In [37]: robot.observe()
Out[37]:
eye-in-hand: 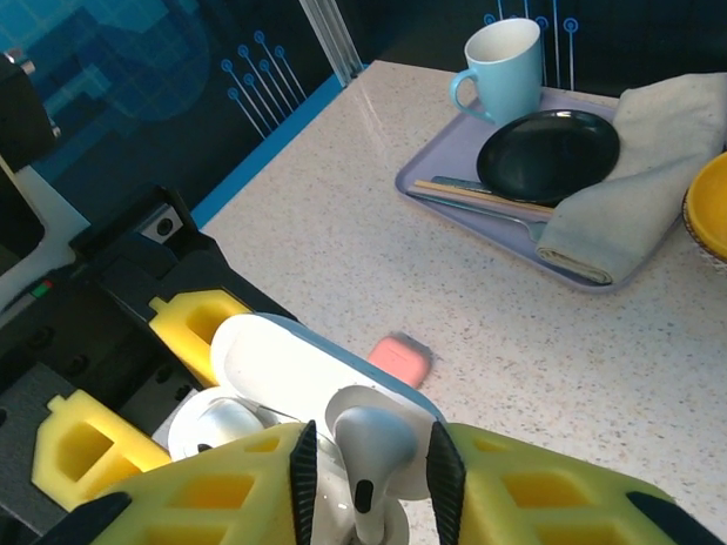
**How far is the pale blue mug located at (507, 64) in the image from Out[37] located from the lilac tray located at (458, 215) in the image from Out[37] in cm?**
Just about 17.2cm.

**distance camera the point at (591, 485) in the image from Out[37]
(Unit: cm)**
Maybe 6.3cm.

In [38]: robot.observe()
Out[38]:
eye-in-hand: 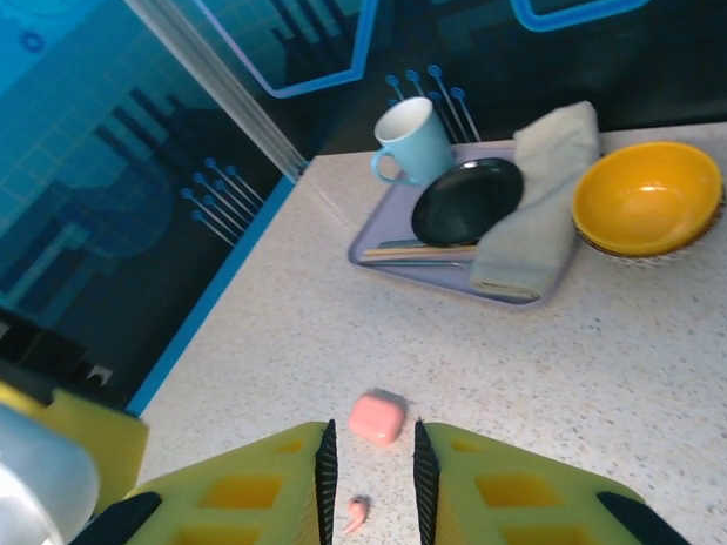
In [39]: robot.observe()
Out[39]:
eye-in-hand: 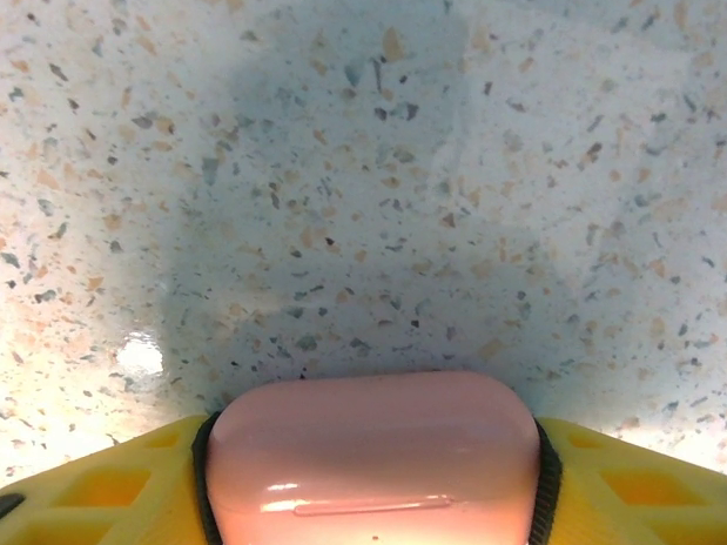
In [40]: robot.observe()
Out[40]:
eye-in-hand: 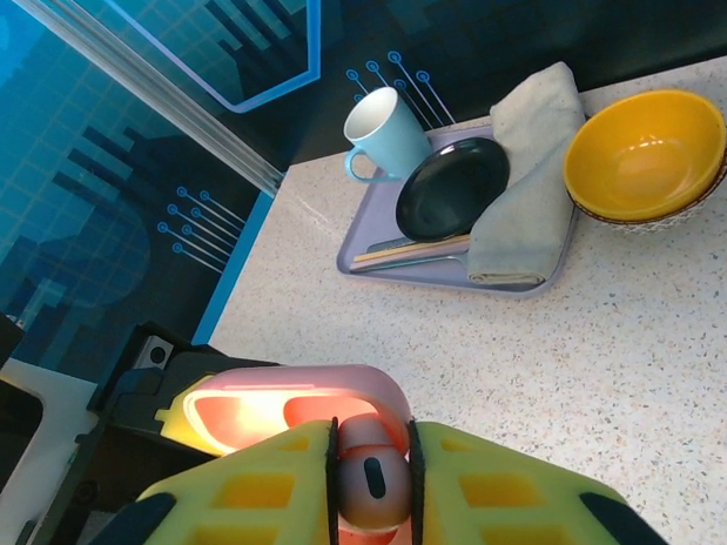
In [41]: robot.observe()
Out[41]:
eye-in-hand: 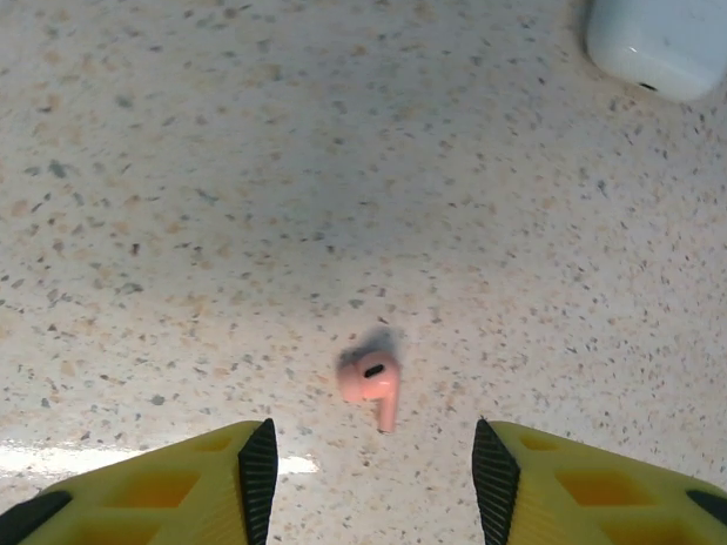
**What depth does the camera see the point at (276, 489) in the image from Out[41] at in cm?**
I'd say 16.1cm.

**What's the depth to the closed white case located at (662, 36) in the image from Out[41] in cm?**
15.7cm or so.

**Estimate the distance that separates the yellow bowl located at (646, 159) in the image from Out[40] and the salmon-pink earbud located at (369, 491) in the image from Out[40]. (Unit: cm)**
It comes to 40.5cm.

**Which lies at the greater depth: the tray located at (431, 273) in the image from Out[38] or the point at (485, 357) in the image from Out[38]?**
The tray located at (431, 273) in the image from Out[38] is further away.

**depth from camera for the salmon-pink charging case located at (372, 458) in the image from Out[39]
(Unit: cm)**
Maybe 7.3cm.

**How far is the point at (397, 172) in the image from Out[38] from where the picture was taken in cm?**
Around 73.6cm.

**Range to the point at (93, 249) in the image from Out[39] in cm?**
Looks like 8.0cm.

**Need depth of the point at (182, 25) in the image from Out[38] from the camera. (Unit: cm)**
It's about 75.9cm away.

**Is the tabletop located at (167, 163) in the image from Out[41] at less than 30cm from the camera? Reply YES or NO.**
YES.

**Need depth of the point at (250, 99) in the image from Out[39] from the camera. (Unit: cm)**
7.1cm or so.

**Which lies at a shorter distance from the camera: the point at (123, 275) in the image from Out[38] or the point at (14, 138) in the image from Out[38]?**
The point at (14, 138) in the image from Out[38] is closer.

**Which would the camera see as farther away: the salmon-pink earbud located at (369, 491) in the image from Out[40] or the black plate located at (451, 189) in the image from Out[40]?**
That's the black plate.

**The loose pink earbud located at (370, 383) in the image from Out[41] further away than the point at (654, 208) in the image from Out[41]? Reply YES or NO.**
NO.

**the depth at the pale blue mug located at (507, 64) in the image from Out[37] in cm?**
Around 49.8cm.

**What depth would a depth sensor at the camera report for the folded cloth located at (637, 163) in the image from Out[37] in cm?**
Roughly 45.3cm.

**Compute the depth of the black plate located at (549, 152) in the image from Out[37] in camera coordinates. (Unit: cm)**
Roughly 51.6cm.

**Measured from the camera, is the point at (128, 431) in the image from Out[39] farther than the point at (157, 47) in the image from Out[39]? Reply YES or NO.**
YES.

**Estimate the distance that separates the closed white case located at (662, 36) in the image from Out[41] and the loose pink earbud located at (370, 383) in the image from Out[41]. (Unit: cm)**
Roughly 15.6cm.

